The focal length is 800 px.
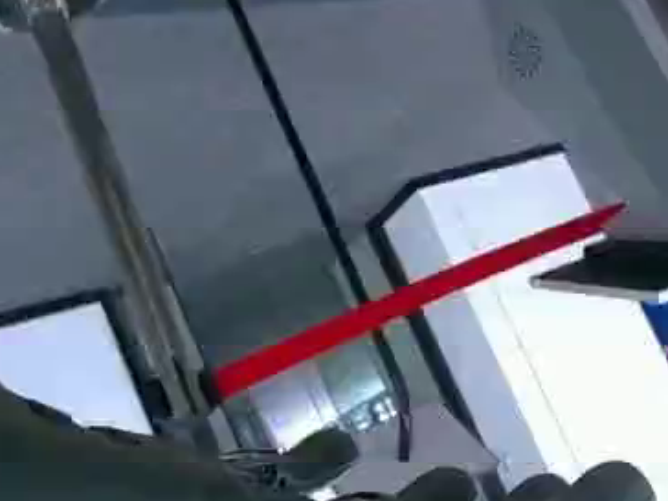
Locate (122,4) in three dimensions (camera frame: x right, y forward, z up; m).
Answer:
(-0.443, 1.816, 0.525)

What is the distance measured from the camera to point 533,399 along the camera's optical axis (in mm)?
3296

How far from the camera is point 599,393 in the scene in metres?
3.38

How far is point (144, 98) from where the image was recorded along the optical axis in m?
2.17

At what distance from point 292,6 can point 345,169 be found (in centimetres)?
111.9

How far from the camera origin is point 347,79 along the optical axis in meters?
2.44

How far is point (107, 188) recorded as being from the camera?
1.35m

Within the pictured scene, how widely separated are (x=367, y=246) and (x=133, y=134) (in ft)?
6.01

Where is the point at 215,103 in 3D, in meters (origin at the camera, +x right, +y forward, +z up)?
(-0.318, 2.316, 0.407)

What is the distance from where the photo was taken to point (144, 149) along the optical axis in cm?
240.0

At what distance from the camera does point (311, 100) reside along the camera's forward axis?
248.8cm

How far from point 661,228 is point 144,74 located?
1.33 meters

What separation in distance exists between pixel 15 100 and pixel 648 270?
146.8 centimetres

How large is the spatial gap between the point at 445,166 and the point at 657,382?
1.40m

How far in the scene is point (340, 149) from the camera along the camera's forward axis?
287.9 centimetres

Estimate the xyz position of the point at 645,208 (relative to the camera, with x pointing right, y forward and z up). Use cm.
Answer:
(54.6, 133.7, 7.5)

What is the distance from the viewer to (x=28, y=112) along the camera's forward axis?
201.8 cm
